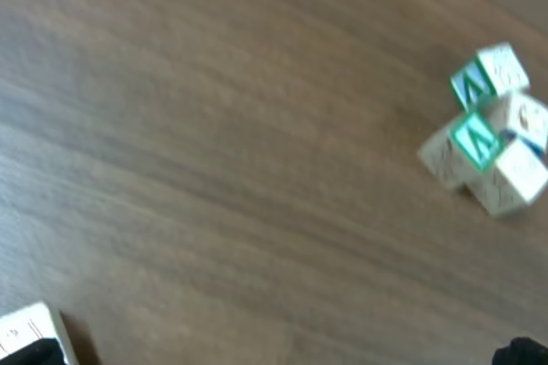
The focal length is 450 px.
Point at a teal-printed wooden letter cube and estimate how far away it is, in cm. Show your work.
Pixel: (491, 75)
Edge pixels: (478, 52), (496, 96)
Apparent size = sqrt((496 - 478)**2 + (96 - 52)**2) = 48 px
True size ~ 2.9 cm
Depth = focal length * true size / apparent size = 450 * 2.9 / 48 = 27.2 cm
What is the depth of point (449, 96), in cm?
29.1
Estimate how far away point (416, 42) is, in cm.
29.6
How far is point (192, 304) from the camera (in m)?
0.205
